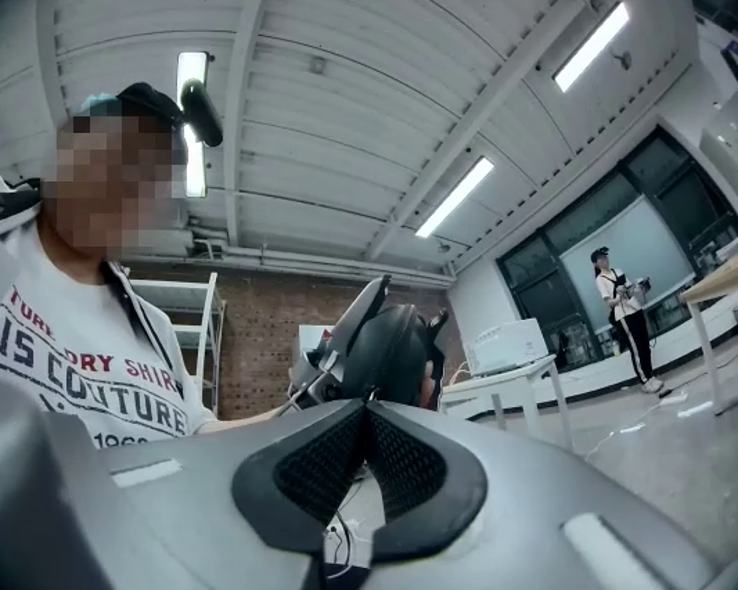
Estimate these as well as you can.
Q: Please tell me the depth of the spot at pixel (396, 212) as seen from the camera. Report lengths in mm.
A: It's about 2600 millimeters away.
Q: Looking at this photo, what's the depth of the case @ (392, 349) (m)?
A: I'd estimate 0.143 meters.
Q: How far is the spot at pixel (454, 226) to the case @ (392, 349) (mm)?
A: Approximately 3332 millimeters.
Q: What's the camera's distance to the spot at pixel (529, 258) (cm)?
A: Around 289.2 centimeters.
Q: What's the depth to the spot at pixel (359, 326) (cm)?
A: About 19.3 centimeters.
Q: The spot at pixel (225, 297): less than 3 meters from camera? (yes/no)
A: yes
